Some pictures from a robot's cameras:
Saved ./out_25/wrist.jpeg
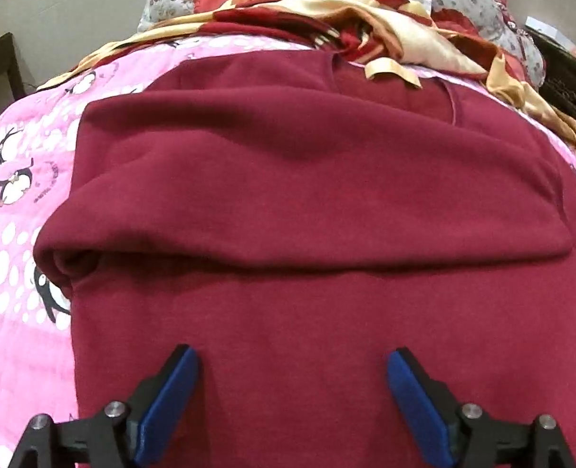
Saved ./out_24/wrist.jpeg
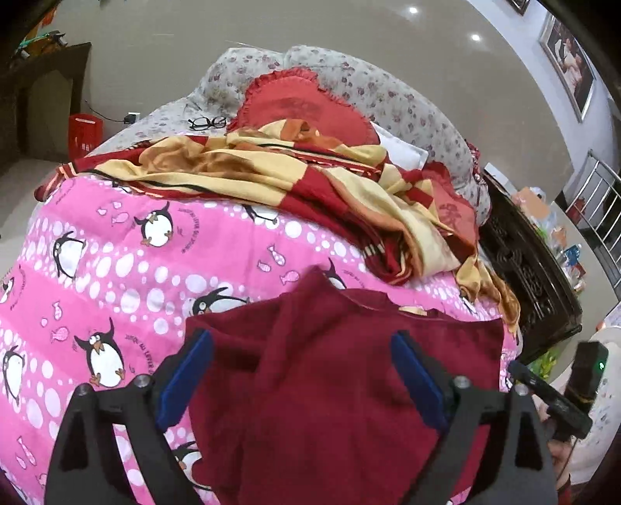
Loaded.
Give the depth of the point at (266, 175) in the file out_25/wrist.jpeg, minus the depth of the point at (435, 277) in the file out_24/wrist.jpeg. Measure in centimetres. -19.4 centimetres
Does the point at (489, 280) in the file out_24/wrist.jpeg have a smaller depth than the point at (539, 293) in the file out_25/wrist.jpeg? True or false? false
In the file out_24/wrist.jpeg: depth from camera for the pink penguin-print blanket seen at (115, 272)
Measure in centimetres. 17.0 centimetres
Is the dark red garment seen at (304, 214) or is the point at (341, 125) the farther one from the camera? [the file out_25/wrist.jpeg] the point at (341, 125)
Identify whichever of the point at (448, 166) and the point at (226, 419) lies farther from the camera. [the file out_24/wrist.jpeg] the point at (448, 166)
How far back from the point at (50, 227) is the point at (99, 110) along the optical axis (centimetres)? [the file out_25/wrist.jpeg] 5.0 centimetres
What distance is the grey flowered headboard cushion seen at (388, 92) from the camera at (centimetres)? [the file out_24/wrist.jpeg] 62.1 centimetres
